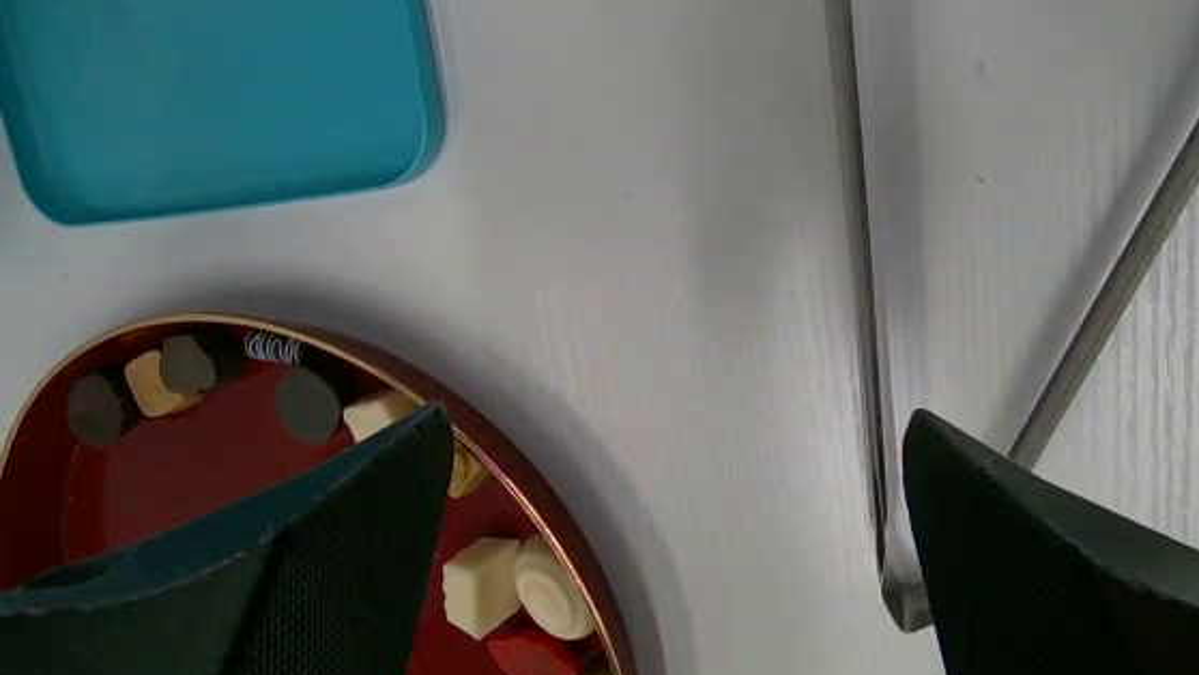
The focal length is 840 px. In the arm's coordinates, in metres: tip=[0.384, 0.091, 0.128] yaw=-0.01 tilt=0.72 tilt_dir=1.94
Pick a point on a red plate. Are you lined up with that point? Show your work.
Red plate: pixel (74, 497)
Spot straight below the gripper: (798, 310)
Gap right in the image ~ -0.314 m
Gap up in the image ~ -0.103 m
Image right, in the arm's axes = (cos(yaw), sin(yaw)) = (cos(-0.01), sin(-0.01)) = (1.000, -0.010)
Image up, in the arm's axes = (-sin(yaw), cos(yaw)) = (0.010, 1.000)
Move = gap right * image right + gap up * image up = -0.314 * (1.000, -0.010) + (-0.103) * (0.010, 1.000) = (-0.315, -0.100) m
New position = tip + move = (0.384, 0.091) + (-0.315, -0.100) = (0.069, -0.009) m
Distance to move = sqrt((-0.315)**2 + (-0.100)**2) = 0.330 m
Lined up (within 0.02 m)? 0.330 >= 0.02, so no
